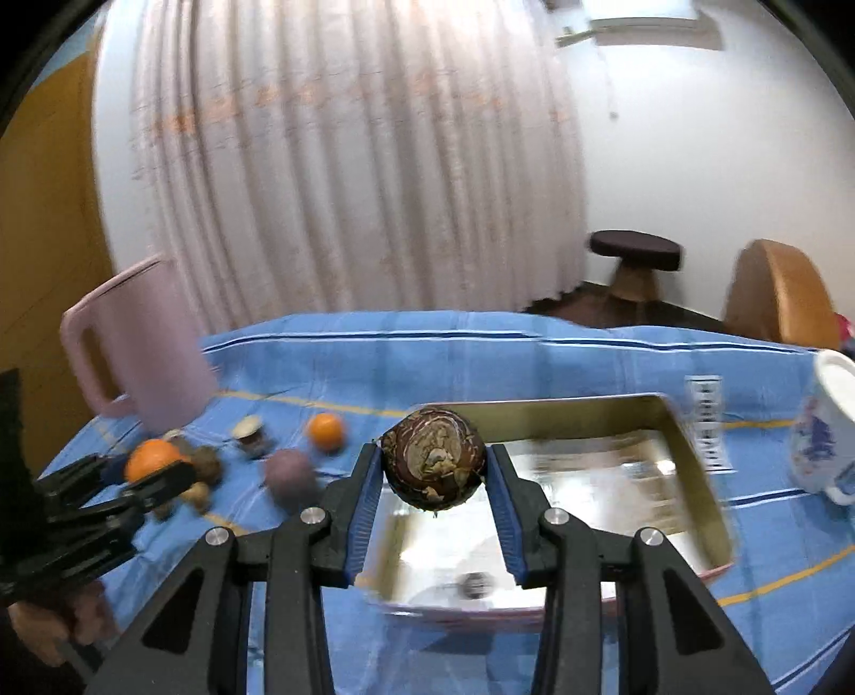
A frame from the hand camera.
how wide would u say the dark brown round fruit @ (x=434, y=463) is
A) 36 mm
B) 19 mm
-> A) 36 mm
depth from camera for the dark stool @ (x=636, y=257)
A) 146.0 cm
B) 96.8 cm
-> A) 146.0 cm
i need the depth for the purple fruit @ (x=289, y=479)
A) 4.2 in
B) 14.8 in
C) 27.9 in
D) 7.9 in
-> D) 7.9 in
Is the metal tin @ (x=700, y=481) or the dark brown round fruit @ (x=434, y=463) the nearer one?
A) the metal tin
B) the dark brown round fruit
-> B) the dark brown round fruit
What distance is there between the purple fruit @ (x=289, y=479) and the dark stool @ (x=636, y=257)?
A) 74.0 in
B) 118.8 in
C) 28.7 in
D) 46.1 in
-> A) 74.0 in
